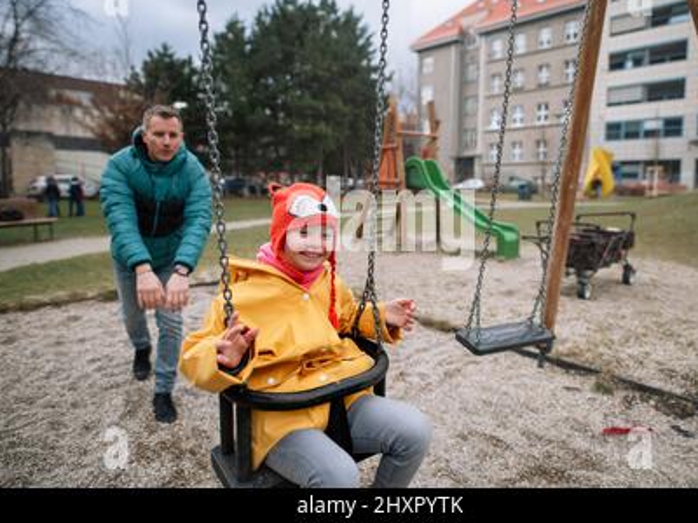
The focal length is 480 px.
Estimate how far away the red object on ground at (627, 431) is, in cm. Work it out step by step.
Endpoints: (601, 431), (652, 430)
Physical size ≈ 27.6 cm
Size in the image = √((652 - 601)² + (431 - 430)²) = 51 px
Distance = focal length × physical size / size in the image = 480 × 27.6 / 51 = 259.8 cm
